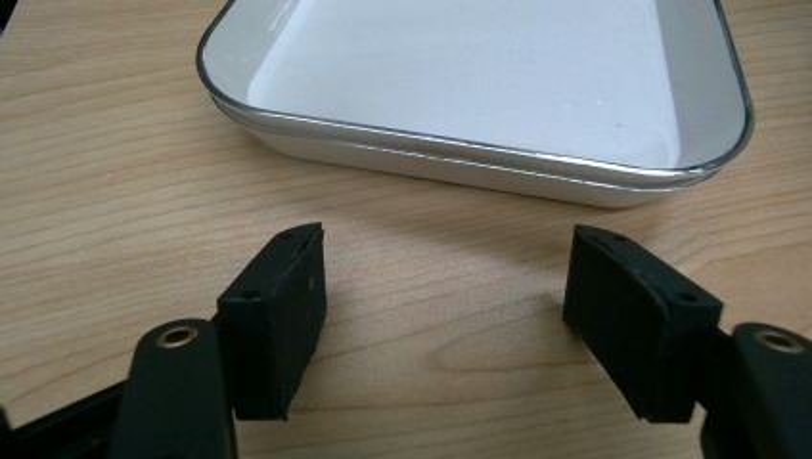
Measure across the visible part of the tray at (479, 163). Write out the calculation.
Physical size ≈ 14.4 cm
Edges: (217, 104), (751, 104)
Size in pixels = 751 - 217 = 534 px
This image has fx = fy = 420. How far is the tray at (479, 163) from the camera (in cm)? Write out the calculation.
Depth = focal length * physical size / size in pixels = 420 * 14.4 / 534 = 11.3 cm
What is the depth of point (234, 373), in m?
0.07
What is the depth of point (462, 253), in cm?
12.2
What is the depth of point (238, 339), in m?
0.07
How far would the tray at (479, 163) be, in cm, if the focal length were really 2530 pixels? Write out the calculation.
Depth = focal length * physical size / size in pixels = 2530 * 14.4 / 534 = 68.2 cm
